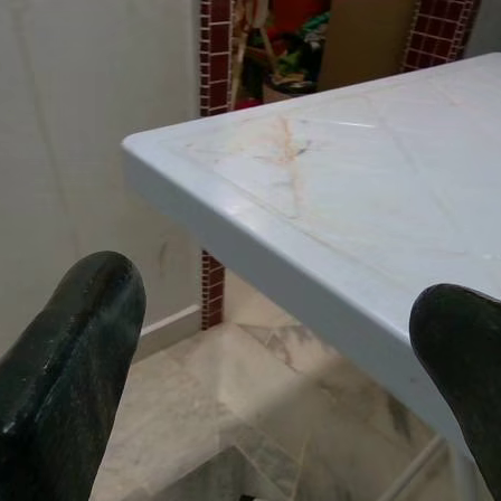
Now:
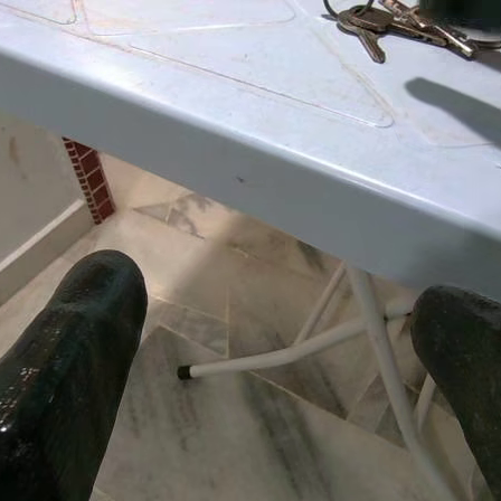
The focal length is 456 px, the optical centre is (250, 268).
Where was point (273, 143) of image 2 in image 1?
hidden
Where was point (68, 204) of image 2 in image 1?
[186, 306]
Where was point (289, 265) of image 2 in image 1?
[374, 423]
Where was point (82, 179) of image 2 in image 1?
[205, 288]
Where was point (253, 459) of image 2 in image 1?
out of view
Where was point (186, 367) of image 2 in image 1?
[249, 498]
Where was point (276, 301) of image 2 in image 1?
[354, 457]
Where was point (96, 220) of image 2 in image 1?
[203, 326]
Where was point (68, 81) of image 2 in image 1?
[291, 266]
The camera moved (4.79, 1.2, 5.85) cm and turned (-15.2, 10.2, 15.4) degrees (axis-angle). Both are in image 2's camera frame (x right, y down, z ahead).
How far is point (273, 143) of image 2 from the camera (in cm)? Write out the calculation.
Same point in image 1: hidden, so can't triangulate
Depth by eye ≈ 16.7 cm
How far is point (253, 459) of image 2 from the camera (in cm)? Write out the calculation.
Same point in image 1: out of view, so can't triangulate
Depth by eye ≈ 83.4 cm
